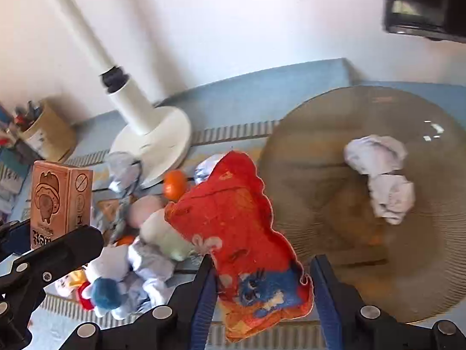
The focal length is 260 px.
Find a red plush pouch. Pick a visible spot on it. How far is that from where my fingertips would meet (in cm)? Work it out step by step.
Where the fingertips would meet: pixel (264, 267), depth ~ 12.9 cm
Red plush pouch: pixel (225, 214), depth ~ 12.0 cm
Ahead = object depth - fingertip depth = 12.0 - 12.9 = -0.9 cm
Right of the fingertips ~ -1.8 cm
Down from the fingertips ~ -2.7 cm
Straight-line distance = sqrt(ahead**2 + right**2 + down**2) = sqrt((-0.9)**2 + (-1.8)**2 + (-2.7)**2) = 3.4 cm
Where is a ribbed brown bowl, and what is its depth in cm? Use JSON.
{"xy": [414, 268], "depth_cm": 24.4}
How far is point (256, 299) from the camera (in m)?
0.111
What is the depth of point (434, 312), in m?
0.172
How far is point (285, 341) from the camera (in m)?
0.250
